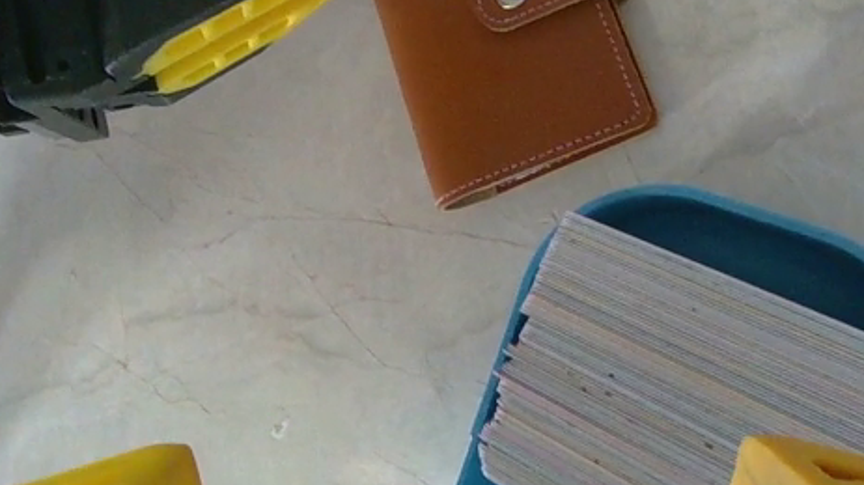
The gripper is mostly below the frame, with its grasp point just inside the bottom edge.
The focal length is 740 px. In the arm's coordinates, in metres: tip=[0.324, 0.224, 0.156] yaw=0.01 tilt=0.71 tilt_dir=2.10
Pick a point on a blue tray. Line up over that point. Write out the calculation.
Blue tray: at (760, 224)
Where the gripper would land: (608, 402)
Error right in the image ≈ 0.034 m
Error up in the image ≈ 0.041 m
Image right, in the arm's axes = (cos(yaw), sin(yaw)) = (cos(0.01), sin(0.01)) = (1.000, 0.010)
Image up, in the arm's axes = (-sin(yaw), cos(yaw)) = (-0.010, 1.000)
Move = error right × image right + error up × image up = 0.034 × (1.000, 0.010) + 0.041 × (-0.010, 1.000) = (0.034, 0.041) m
Goal = tip + move = (0.324, 0.224) + (0.034, 0.041) = (0.358, 0.265) m
Distance to move = √(0.034² + 0.041²) = 0.053 m
Lined up to begin with (within 0.02 m)? 0.053 ≥ 0.02, so no
